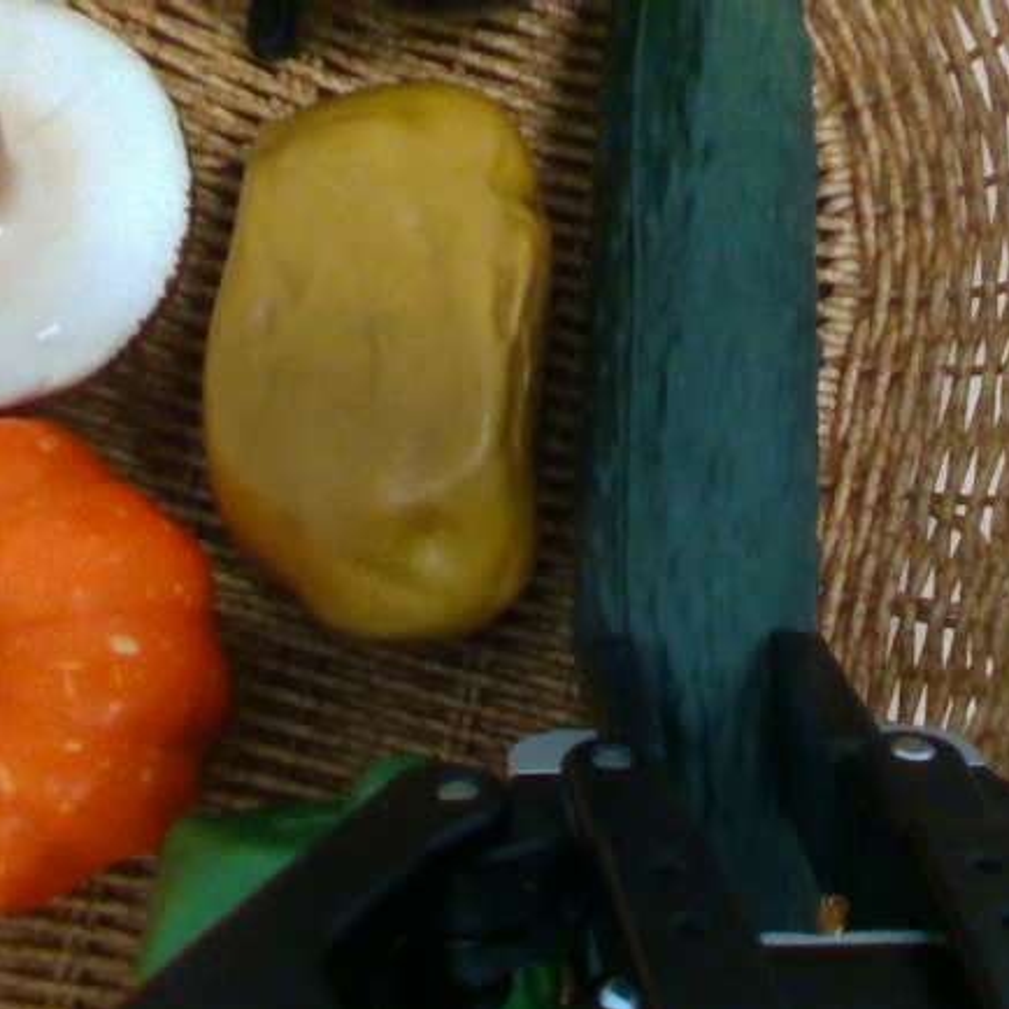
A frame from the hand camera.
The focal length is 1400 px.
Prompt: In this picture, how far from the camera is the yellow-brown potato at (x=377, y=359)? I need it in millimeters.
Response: 217 mm

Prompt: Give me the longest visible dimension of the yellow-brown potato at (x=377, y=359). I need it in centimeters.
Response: 8.9 cm

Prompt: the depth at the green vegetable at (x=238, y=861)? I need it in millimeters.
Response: 195 mm

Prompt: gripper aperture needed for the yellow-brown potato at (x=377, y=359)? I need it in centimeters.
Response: 5.2 cm

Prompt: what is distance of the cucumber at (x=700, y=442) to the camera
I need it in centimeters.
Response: 21.0 cm

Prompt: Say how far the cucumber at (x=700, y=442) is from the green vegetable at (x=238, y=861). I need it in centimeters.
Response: 9.0 cm

